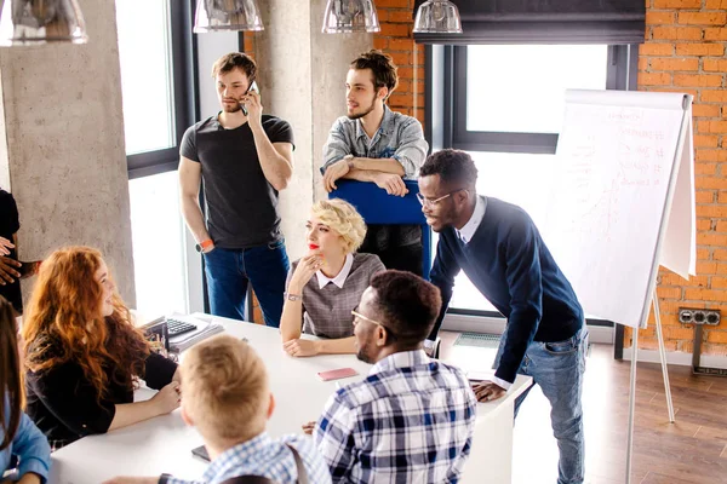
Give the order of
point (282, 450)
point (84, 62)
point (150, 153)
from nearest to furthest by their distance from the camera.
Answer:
1. point (282, 450)
2. point (84, 62)
3. point (150, 153)

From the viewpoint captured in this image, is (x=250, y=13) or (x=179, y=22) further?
(x=179, y=22)

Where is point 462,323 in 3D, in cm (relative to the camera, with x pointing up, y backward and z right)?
(-56, -607, 67)

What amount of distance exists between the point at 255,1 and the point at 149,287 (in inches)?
84.5

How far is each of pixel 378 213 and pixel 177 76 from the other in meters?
1.79

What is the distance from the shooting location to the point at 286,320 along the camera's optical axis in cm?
343

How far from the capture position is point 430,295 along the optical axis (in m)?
2.26

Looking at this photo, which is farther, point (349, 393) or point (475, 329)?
point (475, 329)

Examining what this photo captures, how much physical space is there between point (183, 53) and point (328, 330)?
230 cm

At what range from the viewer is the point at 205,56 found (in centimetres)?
514

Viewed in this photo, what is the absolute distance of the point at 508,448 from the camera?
124 inches

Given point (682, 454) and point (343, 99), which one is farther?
point (343, 99)

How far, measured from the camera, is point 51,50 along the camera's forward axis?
357 centimetres

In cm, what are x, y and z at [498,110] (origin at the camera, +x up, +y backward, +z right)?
(86, -585, 89)

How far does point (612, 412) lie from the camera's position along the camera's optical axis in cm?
471

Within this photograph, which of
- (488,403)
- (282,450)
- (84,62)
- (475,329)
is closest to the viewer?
(282,450)

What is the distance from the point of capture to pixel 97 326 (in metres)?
2.75

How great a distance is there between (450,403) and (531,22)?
3.61 metres

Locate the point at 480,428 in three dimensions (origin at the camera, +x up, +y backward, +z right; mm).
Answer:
(-605, -2885, 378)

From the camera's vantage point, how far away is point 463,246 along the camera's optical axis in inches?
127

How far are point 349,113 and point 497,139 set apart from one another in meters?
1.91

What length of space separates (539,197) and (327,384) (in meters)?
3.18

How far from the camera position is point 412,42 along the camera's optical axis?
18.4ft
